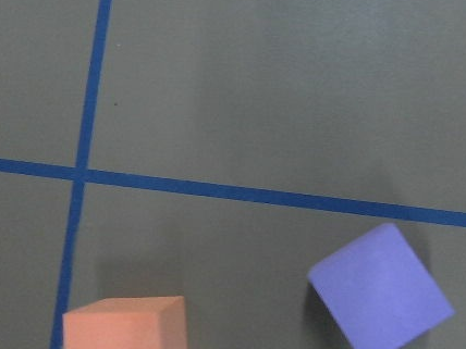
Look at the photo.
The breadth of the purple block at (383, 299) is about 6 centimeters.
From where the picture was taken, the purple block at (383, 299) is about 28 centimeters away.
